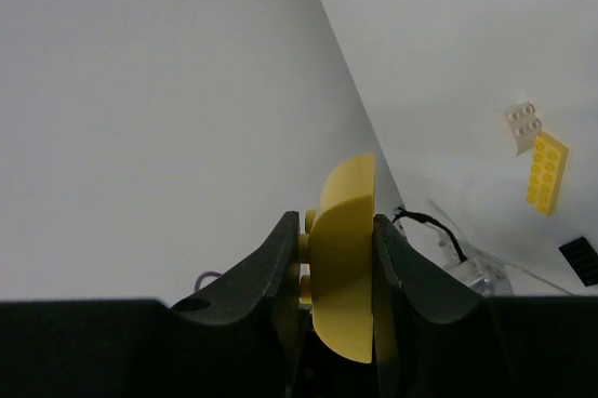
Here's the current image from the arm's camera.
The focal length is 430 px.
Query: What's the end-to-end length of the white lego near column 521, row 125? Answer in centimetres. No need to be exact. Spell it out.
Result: Four centimetres.
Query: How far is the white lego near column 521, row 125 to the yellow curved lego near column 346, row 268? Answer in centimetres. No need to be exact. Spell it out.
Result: Thirty-three centimetres.
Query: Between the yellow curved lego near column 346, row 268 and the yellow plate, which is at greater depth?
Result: The yellow plate.
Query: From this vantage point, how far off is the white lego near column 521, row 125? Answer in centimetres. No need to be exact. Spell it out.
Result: Forty-one centimetres.
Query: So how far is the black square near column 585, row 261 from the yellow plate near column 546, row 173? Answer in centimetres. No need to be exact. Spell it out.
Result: Ten centimetres.
